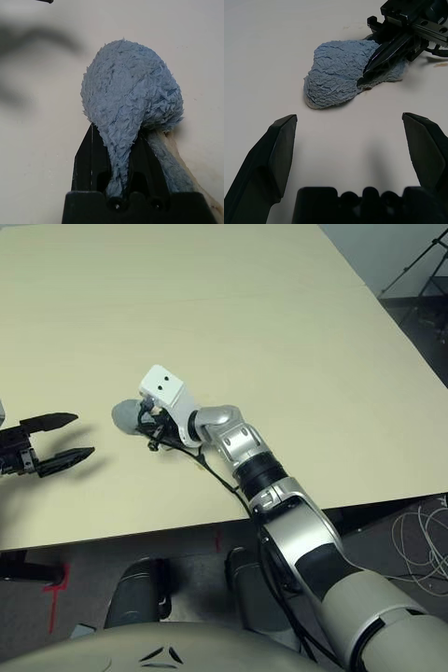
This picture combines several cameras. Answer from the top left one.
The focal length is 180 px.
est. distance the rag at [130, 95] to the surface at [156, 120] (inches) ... 0.9
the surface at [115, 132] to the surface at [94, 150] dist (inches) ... 0.5
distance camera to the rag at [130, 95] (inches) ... 3.6
